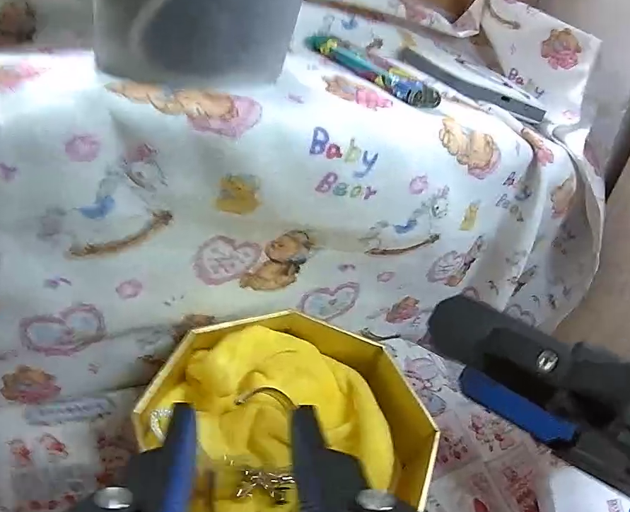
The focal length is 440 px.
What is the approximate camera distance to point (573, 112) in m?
0.258

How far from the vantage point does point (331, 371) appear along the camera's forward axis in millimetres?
206

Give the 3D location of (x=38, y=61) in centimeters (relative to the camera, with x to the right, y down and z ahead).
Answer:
(-10.0, -7.8, 12.9)

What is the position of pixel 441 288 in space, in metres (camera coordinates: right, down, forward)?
(0.079, 0.019, 0.262)

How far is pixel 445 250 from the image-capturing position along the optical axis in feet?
0.757

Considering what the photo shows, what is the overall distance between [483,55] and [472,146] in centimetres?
17.2

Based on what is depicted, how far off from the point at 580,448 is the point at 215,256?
0.183 m

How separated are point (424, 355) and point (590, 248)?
0.155 m

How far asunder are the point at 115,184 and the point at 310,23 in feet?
0.527

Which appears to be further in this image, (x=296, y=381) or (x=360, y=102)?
(x=296, y=381)

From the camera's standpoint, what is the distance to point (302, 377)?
0.198 m

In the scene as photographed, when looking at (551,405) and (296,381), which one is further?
(296,381)

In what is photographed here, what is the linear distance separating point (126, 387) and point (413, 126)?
182 millimetres

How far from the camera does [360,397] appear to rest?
19.5 cm

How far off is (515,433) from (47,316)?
0.287 m

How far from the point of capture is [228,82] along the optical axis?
143mm

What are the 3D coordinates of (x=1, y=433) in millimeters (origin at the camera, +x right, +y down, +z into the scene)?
(-143, 80, 150)

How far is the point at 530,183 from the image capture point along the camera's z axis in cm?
23.2

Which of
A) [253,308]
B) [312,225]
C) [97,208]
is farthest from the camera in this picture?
[253,308]

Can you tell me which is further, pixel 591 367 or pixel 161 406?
pixel 161 406

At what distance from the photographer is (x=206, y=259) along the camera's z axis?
0.559 ft

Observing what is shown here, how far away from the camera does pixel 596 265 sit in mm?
274

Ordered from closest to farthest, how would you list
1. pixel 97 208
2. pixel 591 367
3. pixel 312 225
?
pixel 591 367 → pixel 97 208 → pixel 312 225
